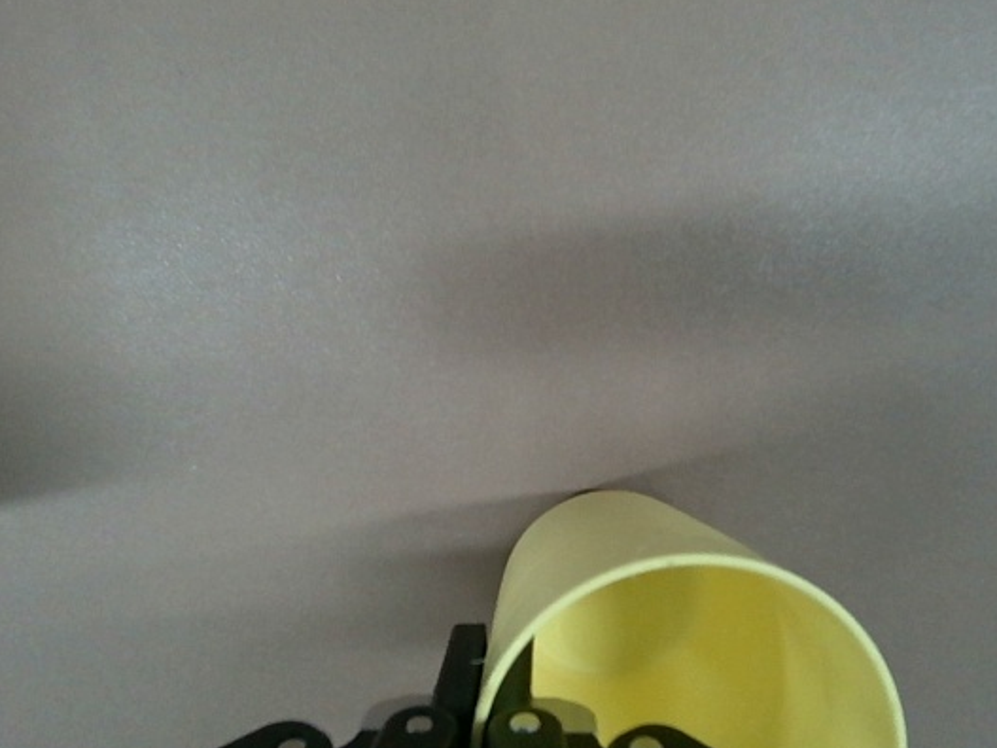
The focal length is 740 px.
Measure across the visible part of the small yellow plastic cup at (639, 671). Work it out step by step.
True span ≈ 7.1 cm
Opposite edges: (486, 679), (883, 660)
Span in the image = √((883 - 486)² + (679 - 660)²) = 397 px
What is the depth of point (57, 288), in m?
0.18
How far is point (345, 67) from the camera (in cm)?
17.1
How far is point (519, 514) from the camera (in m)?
0.19
